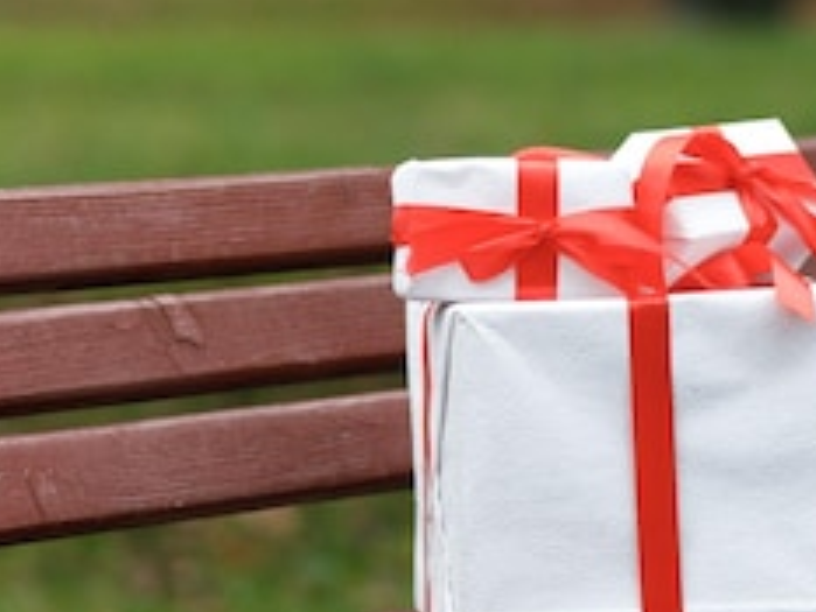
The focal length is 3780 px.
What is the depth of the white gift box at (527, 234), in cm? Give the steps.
Edges: (391, 238), (659, 232)
Physical size ≈ 24.6 cm
Apparent size = √((659 − 391)² + (238 − 232)²) = 268 px
Depth = focal length × physical size / apparent size = 3780 × 24.6 / 268 = 347.0 cm
